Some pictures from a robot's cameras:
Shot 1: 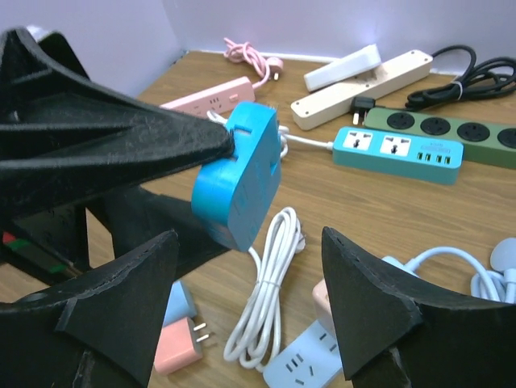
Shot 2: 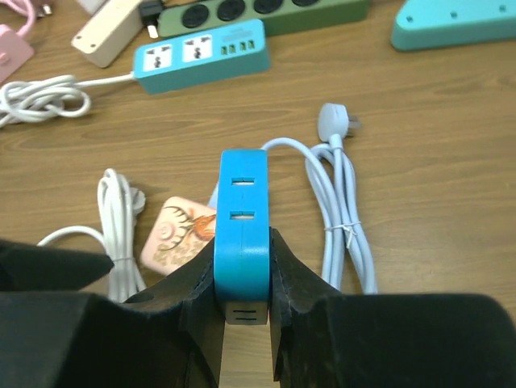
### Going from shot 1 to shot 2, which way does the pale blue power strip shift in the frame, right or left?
Left

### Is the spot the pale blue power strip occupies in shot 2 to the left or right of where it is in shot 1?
Left

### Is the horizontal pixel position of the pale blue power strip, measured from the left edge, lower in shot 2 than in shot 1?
Yes

